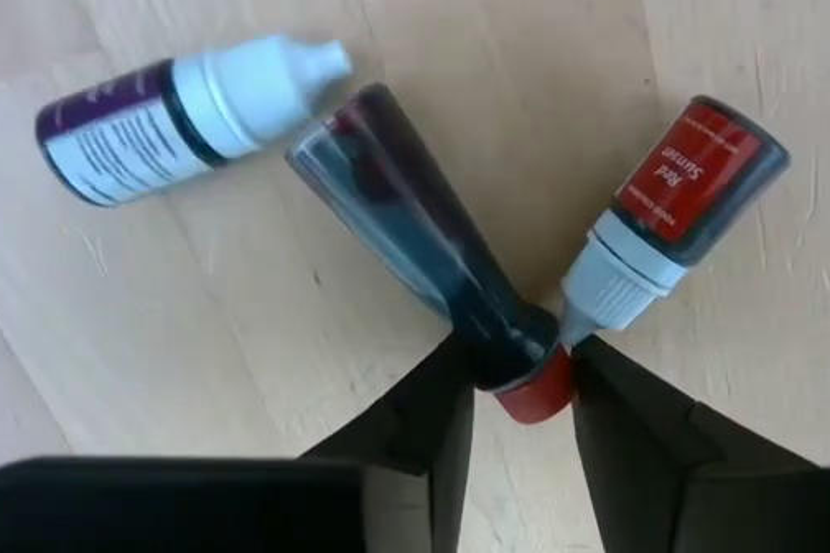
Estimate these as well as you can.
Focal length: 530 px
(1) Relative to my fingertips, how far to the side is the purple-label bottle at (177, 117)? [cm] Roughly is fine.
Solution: Left by 6 cm
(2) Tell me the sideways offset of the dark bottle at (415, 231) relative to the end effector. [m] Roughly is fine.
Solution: Left by 0.02 m
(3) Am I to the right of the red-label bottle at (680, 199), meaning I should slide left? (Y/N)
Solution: N
